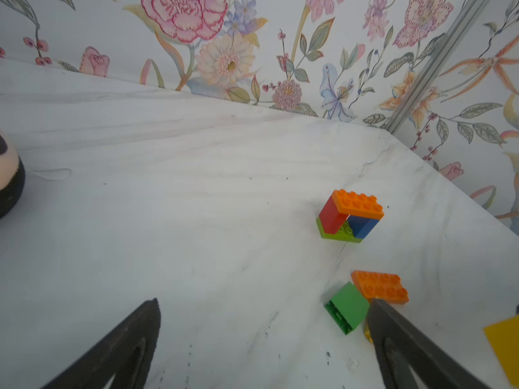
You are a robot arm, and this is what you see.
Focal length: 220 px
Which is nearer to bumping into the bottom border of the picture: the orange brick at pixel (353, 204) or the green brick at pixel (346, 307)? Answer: The green brick
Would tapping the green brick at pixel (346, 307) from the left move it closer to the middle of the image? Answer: No
